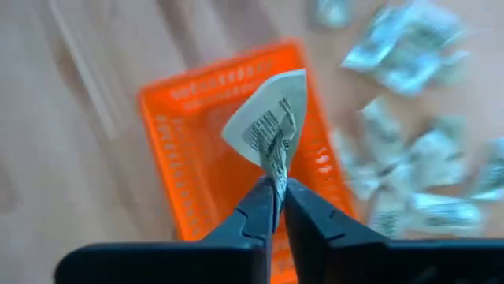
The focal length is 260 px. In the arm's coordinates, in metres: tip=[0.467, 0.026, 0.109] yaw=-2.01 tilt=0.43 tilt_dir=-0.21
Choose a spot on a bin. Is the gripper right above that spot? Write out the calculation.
Bin: at (198, 181)
Where the gripper would land: (282, 171)
Offset right in the picture ≈ -0.068 m
Offset up in the picture ≈ -0.008 m
Picture right, in the arm's axes = (cos(yaw), sin(yaw)) = (cos(-2.01), sin(-2.01)) = (-0.425, -0.905)
Picture up, in the arm's axes = (-sin(yaw), cos(yaw)) = (0.905, -0.425)
Move = offset right * picture right + offset up * picture up = -0.068 * (-0.425, -0.905) + (-0.008) * (0.905, -0.425) = (0.022, 0.065) m
Goal = tip + move = (0.467, 0.026) + (0.022, 0.065) = (0.489, 0.091) m
Length of the move = sqrt(0.022^2 + 0.065^2) = 0.069 m
Lined up (within 0.02 m)? 0.069 >= 0.02, so no
